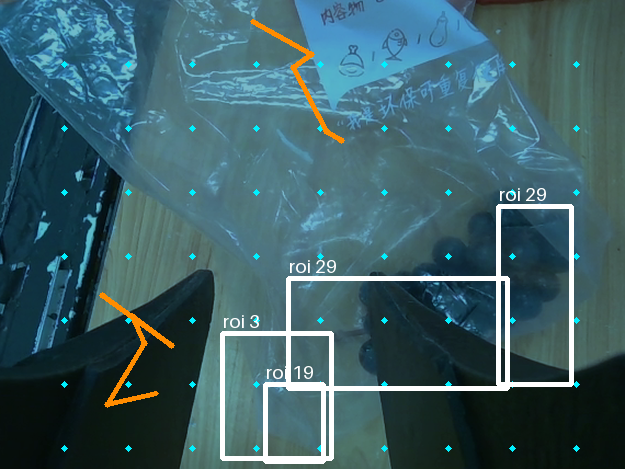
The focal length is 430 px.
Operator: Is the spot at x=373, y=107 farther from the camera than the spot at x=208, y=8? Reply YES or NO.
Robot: NO
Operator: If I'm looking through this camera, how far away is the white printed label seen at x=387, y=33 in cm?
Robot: 16.7 centimeters
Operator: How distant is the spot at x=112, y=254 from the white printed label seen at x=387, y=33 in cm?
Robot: 21.4 centimeters
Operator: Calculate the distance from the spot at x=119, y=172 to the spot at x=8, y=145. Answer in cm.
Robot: 8.6 centimeters
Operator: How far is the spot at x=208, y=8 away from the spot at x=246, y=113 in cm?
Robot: 8.4 centimeters
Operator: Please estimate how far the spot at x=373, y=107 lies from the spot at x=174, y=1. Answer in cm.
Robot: 21.0 centimeters
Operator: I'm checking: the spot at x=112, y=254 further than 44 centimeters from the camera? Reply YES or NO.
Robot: NO
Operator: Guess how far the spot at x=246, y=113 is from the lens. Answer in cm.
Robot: 28.9 centimeters
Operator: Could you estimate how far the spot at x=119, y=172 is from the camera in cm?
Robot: 28.6 centimeters
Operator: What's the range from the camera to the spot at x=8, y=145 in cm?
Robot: 29.2 centimeters
